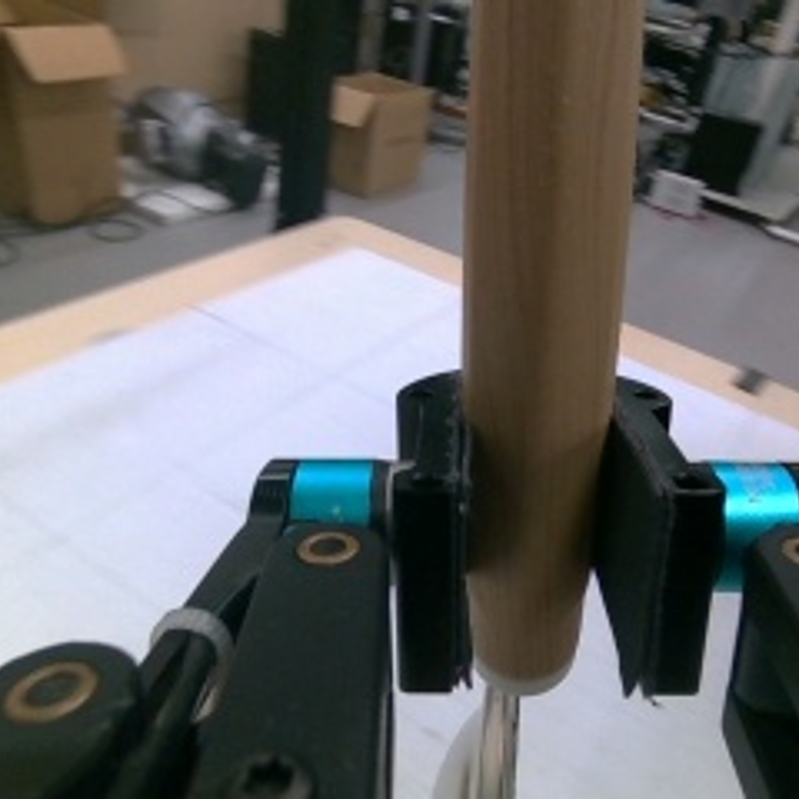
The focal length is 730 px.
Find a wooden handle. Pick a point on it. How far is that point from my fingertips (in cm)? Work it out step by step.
Where the fingertips would meet: pixel (518, 446), depth ≈ 11.4 cm
Wooden handle: pixel (557, 48), depth ≈ 7.4 cm
Ahead = object depth − fingertip depth = 7.4 − 11.4 = -4.0 cm
Right of the fingertips ≈ 0.1 cm
Down from the fingertips ≈ -4.3 cm
Total distance = √(ahead² + right² + down²) = √((-4.0)² + 0.1² + (-4.3)²) = 5.9 cm
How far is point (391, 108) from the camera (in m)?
2.612
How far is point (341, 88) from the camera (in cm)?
254.5
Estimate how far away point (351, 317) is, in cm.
56.6
